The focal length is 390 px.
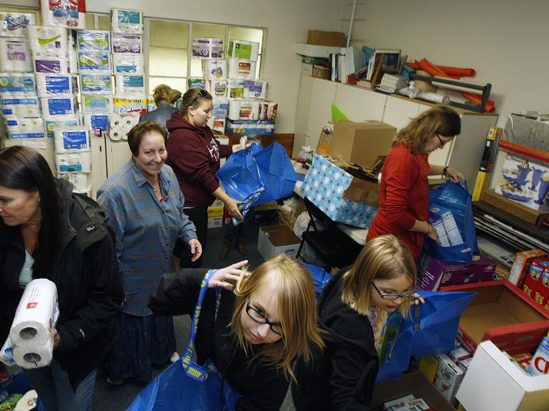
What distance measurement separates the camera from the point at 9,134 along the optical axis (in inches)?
142

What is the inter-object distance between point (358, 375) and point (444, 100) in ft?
8.25

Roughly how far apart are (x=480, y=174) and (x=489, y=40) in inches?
42.6

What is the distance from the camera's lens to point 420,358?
2.22 meters

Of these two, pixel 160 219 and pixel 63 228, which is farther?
pixel 160 219

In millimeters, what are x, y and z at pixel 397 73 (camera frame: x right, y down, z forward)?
(1204, -1297, 3835)

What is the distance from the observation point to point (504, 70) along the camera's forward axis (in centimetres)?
300

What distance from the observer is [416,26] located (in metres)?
3.79

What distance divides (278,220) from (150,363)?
2538 mm

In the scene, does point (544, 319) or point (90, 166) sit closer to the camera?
point (544, 319)

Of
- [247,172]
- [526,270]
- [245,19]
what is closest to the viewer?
[526,270]

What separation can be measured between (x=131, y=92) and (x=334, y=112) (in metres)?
2.16

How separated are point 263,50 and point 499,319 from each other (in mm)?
3821

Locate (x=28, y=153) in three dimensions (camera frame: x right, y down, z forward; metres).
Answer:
(-0.77, -0.16, 1.18)

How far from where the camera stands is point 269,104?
454 cm

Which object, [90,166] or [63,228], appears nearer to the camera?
[63,228]

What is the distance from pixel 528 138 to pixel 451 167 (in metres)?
0.59

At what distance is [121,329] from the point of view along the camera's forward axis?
2.06 m

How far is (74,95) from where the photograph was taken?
3.76 metres

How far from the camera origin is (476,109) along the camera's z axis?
117 inches

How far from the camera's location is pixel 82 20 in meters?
3.51

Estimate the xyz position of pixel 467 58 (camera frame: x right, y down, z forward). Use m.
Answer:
(1.62, -1.24, 3.30)

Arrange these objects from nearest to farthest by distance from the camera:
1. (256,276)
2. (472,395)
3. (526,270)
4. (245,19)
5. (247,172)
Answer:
(256,276), (472,395), (526,270), (247,172), (245,19)
